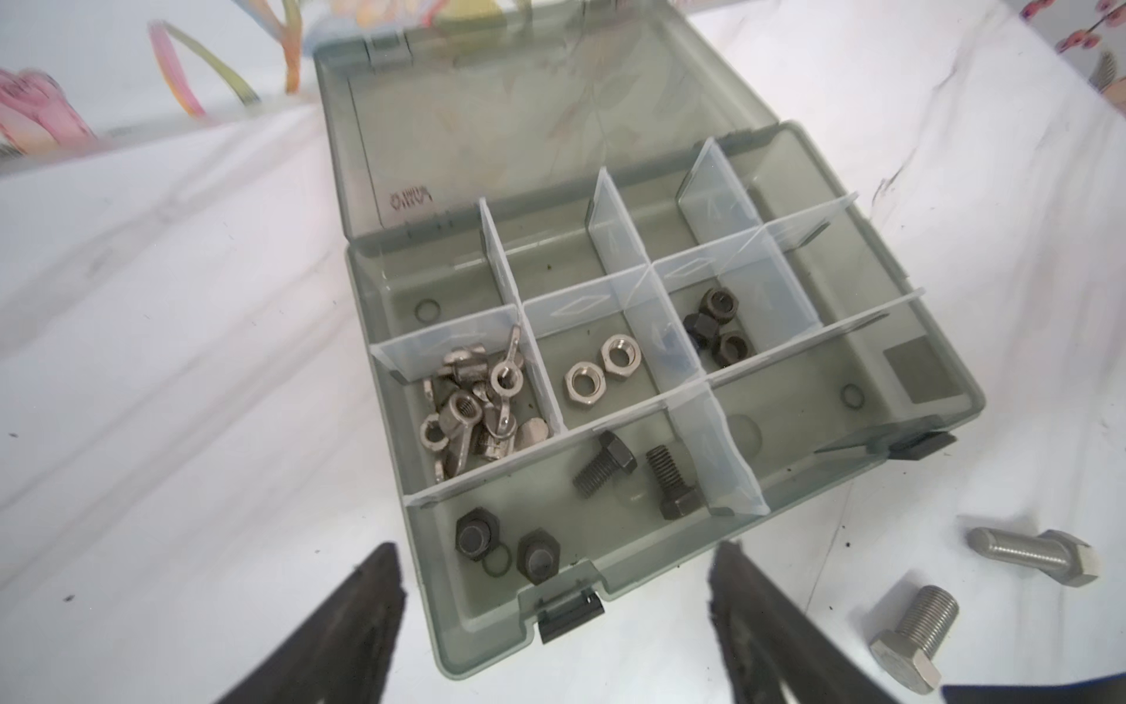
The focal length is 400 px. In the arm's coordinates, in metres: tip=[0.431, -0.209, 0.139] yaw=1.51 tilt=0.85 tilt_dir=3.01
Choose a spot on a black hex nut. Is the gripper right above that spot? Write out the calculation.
Black hex nut: pixel (478, 526)
Going straight down, the gripper lands at: (534, 538)
Gap right in the image ≈ -0.028 m
Gap up in the image ≈ 0.005 m
Image right, in the arm's axes = (cos(yaw), sin(yaw)) = (cos(1.51), sin(1.51)) = (0.061, 0.998)
Image up, in the arm's axes = (-sin(yaw), cos(yaw)) = (-0.998, 0.061)
Move = gap right · image right + gap up · image up = -0.028 · (0.061, 0.998) + 0.005 · (-0.998, 0.061) = (-0.007, -0.028) m
New position = tip + move = (0.431, -0.209) + (-0.007, -0.028) = (0.424, -0.237) m
Length of the move = √((-0.007)² + (-0.028)²) = 0.029 m
Lined up (within 0.02 m)? 0.029 ≥ 0.02, so no
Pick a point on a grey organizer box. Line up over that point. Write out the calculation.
Grey organizer box: pixel (584, 213)
Going straight down, the gripper lands at: (534, 538)
Gap right in the image ≈ 0.030 m
Gap up in the image ≈ 0.184 m
Image right, in the arm's axes = (cos(yaw), sin(yaw)) = (cos(1.51), sin(1.51)) = (0.061, 0.998)
Image up, in the arm's axes = (-sin(yaw), cos(yaw)) = (-0.998, 0.061)
Move = gap right · image right + gap up · image up = 0.030 · (0.061, 0.998) + 0.184 · (-0.998, 0.061) = (-0.182, 0.041) m
New position = tip + move = (0.431, -0.209) + (-0.182, 0.041) = (0.249, -0.168) m
Length of the move = √((-0.182)² + 0.041²) = 0.187 m
Lined up before the move (within 0.02 m)? 0.187 ≥ 0.02, so no
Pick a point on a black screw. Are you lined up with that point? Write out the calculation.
Black screw: pixel (616, 458)
Going straight down, the gripper lands at: (534, 538)
Gap right in the image ≈ 0.042 m
Gap up in the image ≈ 0.036 m
Image right, in the arm's axes = (cos(yaw), sin(yaw)) = (cos(1.51), sin(1.51)) = (0.061, 0.998)
Image up, in the arm's axes = (-sin(yaw), cos(yaw)) = (-0.998, 0.061)
Move = gap right · image right + gap up · image up = 0.042 · (0.061, 0.998) + 0.036 · (-0.998, 0.061) = (-0.033, 0.044) m
New position = tip + move = (0.431, -0.209) + (-0.033, 0.044) = (0.398, -0.165) m
Length of the move = √((-0.033)² + 0.044²) = 0.055 m
Lined up (within 0.02 m)? 0.055 ≥ 0.02, so no
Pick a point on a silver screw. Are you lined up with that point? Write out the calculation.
Silver screw: pixel (905, 649)
Going straight down, the gripper lands at: (534, 538)
Gap right in the image ≈ 0.183 m
Gap up in the image ≈ -0.050 m
Image right, in the arm's axes = (cos(yaw), sin(yaw)) = (cos(1.51), sin(1.51)) = (0.061, 0.998)
Image up, in the arm's axes = (-sin(yaw), cos(yaw)) = (-0.998, 0.061)
Move = gap right · image right + gap up · image up = 0.183 · (0.061, 0.998) + (-0.050) · (-0.998, 0.061) = (0.061, 0.180) m
New position = tip + move = (0.431, -0.209) + (0.061, 0.180) = (0.492, -0.029) m
Length of the move = √(0.061² + 0.180²) = 0.190 m
Lined up (within 0.02 m)? 0.190 ≥ 0.02, so no
